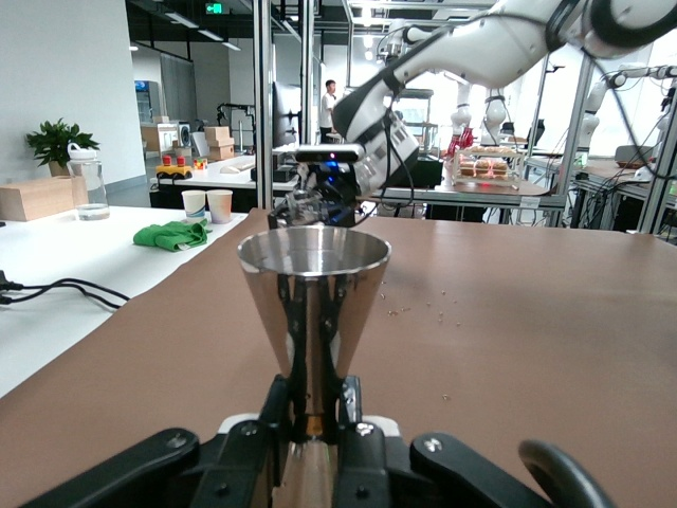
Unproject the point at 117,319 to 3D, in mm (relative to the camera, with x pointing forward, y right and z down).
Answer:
(600, -329, 89)

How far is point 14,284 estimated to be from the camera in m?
0.686

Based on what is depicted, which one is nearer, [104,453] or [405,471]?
[405,471]

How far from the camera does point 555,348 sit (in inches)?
22.43

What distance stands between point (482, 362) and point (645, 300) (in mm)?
429

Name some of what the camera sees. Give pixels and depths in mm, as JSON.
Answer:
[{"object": "cup", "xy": [313, 301], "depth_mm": 113}]

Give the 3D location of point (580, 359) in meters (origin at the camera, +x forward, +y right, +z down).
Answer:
(0.545, 0.319, 0.135)

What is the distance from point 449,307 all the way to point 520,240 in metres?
0.524

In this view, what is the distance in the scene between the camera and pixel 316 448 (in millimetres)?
137

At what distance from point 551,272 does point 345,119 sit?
21.50 inches

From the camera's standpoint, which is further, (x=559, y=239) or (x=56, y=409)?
(x=559, y=239)

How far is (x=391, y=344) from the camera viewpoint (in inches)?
22.27

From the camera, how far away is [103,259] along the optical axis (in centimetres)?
85.7

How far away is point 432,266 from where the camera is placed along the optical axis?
875 mm

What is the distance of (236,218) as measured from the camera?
49.36 inches

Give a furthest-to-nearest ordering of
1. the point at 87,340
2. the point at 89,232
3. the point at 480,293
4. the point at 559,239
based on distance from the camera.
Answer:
1. the point at 559,239
2. the point at 89,232
3. the point at 480,293
4. the point at 87,340

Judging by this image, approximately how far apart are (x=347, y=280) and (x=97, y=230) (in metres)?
1.160

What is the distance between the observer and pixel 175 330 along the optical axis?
576mm
